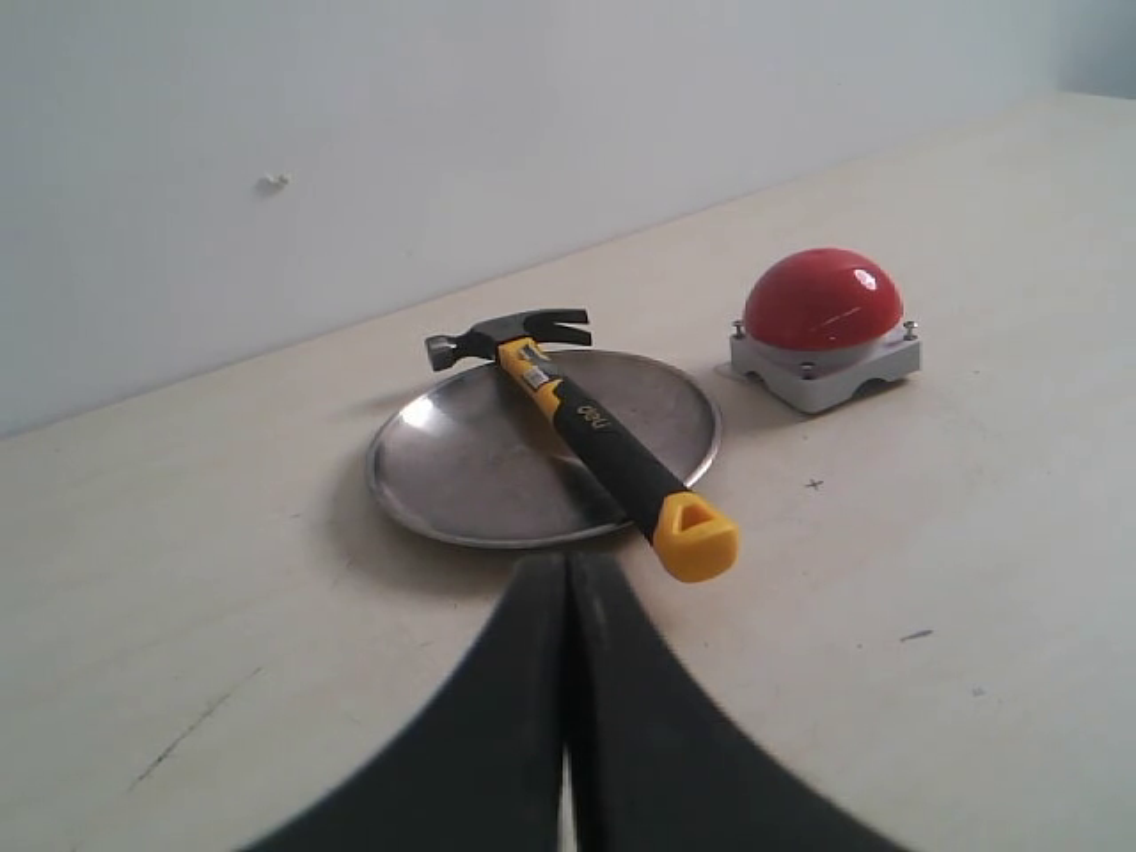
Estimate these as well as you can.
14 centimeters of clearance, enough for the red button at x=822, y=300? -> yes
